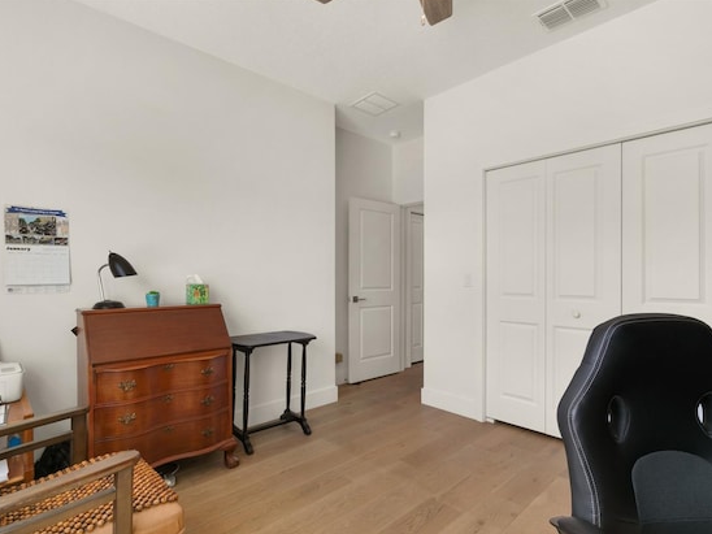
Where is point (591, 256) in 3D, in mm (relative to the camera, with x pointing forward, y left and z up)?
(2762, -1666, 73)

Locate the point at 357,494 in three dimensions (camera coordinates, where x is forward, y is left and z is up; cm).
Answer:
(215, -1, -129)

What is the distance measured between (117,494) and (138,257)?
172cm

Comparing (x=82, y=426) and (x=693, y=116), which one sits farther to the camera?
(x=693, y=116)

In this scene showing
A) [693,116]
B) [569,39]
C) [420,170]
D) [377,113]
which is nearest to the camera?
[693,116]

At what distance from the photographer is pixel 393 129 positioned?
4.43 metres

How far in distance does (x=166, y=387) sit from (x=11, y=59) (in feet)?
6.79

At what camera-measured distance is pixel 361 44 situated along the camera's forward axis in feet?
9.22

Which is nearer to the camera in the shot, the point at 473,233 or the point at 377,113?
the point at 473,233

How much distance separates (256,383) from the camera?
125 inches

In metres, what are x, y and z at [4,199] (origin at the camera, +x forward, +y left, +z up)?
(2.07, 1.96, 0.38)

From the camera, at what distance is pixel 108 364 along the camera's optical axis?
2.00 m

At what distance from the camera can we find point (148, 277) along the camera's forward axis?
2.58 m

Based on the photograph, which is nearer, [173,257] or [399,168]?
[173,257]

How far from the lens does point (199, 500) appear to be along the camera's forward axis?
6.77 ft

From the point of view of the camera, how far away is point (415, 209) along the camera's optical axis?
17.0 ft

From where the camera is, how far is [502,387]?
3.21m

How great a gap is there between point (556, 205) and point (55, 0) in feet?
11.8

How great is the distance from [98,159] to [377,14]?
2.02m

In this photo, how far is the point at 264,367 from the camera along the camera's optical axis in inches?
127

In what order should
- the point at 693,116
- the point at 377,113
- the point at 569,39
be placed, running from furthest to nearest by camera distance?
the point at 377,113 → the point at 569,39 → the point at 693,116

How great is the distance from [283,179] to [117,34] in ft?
4.93

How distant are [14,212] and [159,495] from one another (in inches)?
71.5
